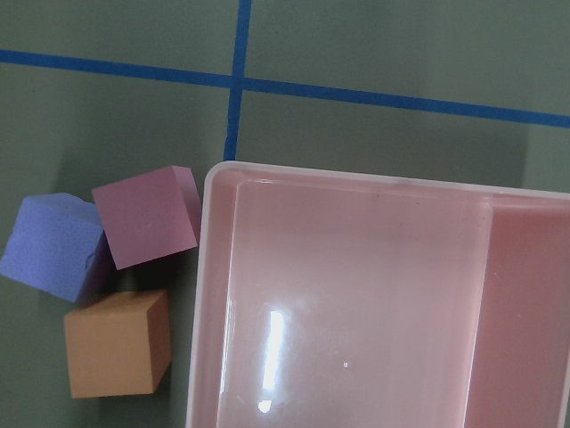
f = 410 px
Question: what is distance of point (89, 328) to the camera
(in cm) Leave out the unit.
Answer: 29.9

Question: how far away is point (292, 67) from the camera in this shot
(in cm) Leave out the unit.
Answer: 34.4

Question: what depth is point (445, 203) at
(in cm) Leave out the unit.
Answer: 35.7

Question: How far from the camera would you say point (331, 48) is? (in cm) Leave out the unit.
Answer: 34.4

Question: What is the distance between the camera and point (468, 277)? (in cm) Leave out the unit.
Answer: 36.3

Question: I'm wondering how far point (259, 130) is from point (409, 72). (in cm) Leave out the unit.
Answer: 13.6

Question: Length of the straight line joining point (89, 328) and point (445, 203)? (in cm) Leave out the unit.
Answer: 30.2

Question: distance camera point (259, 130)
(in cm) Leave out the unit.
Answer: 34.8

